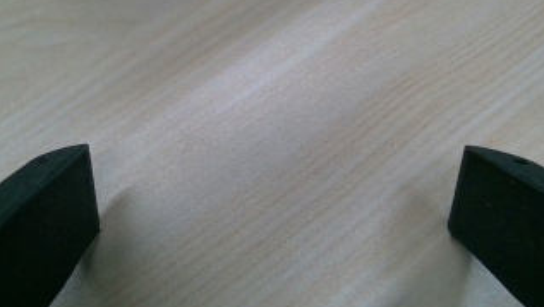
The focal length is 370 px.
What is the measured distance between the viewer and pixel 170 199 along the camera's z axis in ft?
0.425

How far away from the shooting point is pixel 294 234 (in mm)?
127

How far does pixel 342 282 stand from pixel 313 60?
8.8 cm

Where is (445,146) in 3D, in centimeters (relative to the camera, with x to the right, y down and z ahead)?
(6.4, -0.3, 14.5)

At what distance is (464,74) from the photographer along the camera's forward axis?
16.0cm

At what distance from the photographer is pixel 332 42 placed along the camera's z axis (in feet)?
0.534

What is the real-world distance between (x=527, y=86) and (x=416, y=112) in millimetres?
50

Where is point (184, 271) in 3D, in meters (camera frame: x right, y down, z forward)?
(-0.028, 0.038, 0.119)

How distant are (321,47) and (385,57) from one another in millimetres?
27

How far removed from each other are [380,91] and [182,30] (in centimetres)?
8.9

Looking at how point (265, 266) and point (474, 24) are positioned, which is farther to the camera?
point (474, 24)

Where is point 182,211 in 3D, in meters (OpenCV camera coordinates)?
(-0.031, 0.020, 0.128)

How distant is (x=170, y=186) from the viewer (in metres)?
0.132

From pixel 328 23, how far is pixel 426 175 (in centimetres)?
7.8

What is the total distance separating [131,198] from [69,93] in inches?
2.19

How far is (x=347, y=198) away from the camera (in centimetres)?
13.4

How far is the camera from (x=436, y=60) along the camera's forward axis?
0.162m

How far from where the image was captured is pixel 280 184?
13.4cm

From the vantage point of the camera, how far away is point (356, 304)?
12.0 centimetres

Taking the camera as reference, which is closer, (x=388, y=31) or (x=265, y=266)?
(x=265, y=266)
